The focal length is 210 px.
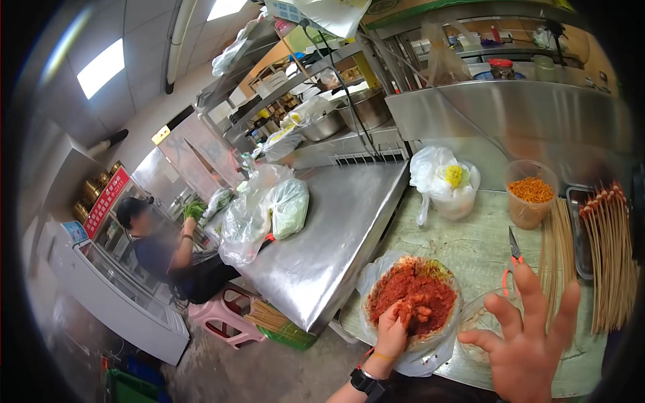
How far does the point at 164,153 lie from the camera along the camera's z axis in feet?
8.766

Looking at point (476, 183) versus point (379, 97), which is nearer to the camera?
point (476, 183)

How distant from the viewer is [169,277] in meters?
0.914

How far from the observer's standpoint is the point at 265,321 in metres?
0.953

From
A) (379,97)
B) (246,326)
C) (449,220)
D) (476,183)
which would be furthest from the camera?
(246,326)

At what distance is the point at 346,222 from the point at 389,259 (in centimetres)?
16.5

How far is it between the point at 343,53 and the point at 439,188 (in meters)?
0.517

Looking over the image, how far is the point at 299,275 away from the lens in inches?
20.87

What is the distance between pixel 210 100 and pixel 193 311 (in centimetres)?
147.1

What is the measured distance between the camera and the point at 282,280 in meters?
0.550

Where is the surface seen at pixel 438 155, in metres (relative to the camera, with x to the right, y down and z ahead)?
(0.299, -0.162, 0.515)

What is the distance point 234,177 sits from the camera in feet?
11.670

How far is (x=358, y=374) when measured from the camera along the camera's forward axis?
303 mm

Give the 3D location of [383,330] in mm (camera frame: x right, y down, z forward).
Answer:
(90, 208, 317)

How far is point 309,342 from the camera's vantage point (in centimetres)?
101.8

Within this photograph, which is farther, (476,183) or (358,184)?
(358,184)

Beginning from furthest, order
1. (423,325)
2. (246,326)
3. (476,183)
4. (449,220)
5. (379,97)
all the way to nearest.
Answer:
(246,326)
(379,97)
(449,220)
(476,183)
(423,325)

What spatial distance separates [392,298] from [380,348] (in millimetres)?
135

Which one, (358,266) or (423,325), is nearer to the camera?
(423,325)

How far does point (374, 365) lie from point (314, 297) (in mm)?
218

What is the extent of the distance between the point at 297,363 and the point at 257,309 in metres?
0.419

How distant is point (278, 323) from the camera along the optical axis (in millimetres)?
929

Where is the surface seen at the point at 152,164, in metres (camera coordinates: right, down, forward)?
(-3.117, -0.845, 2.501)
